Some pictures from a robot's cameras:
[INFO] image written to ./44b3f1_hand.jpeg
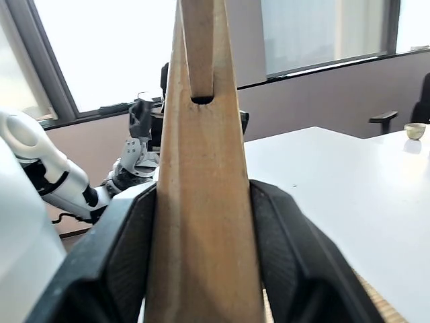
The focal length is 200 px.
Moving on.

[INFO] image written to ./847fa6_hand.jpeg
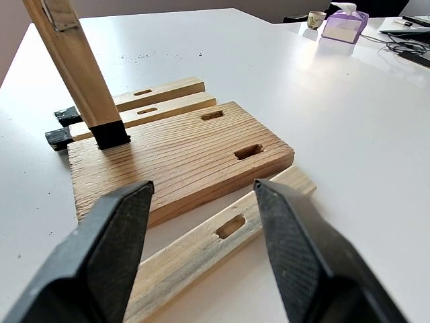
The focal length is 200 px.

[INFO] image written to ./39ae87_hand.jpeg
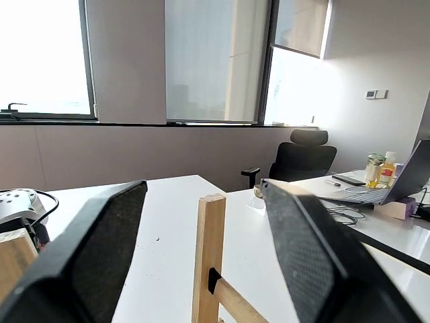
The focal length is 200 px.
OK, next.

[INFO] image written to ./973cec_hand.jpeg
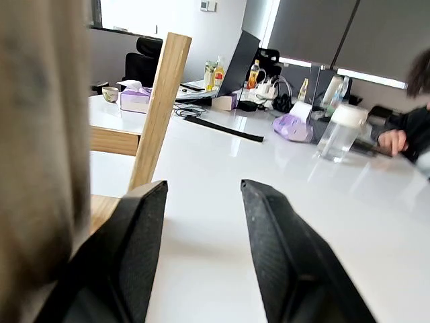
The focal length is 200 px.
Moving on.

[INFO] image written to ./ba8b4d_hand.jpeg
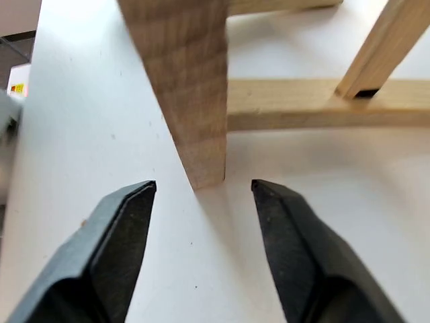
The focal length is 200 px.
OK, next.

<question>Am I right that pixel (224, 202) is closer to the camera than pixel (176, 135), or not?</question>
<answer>No</answer>
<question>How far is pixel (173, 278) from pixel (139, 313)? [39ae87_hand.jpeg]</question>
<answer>0.087 metres</answer>
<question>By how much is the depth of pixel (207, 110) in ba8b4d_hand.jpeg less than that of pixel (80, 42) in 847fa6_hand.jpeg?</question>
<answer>0.094 metres</answer>
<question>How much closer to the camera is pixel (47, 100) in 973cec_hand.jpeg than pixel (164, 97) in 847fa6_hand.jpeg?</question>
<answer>0.262 metres</answer>
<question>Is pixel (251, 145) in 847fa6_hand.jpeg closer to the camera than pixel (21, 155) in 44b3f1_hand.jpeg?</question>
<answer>Yes</answer>
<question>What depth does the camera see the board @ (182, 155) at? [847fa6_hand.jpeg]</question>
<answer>0.209 metres</answer>
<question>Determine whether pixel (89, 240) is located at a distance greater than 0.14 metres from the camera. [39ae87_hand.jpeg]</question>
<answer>No</answer>
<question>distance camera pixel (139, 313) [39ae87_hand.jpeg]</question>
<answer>0.343 metres</answer>
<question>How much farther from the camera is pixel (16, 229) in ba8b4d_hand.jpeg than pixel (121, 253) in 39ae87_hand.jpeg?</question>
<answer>0.053 metres</answer>
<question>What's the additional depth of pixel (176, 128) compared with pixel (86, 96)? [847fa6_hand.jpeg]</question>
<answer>0.050 metres</answer>
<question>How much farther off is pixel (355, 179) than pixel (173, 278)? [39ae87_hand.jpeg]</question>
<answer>0.605 metres</answer>
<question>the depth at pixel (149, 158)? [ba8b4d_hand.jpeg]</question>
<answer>0.148 metres</answer>
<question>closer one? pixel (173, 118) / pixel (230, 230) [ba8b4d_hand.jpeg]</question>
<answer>Pixel (173, 118)</answer>
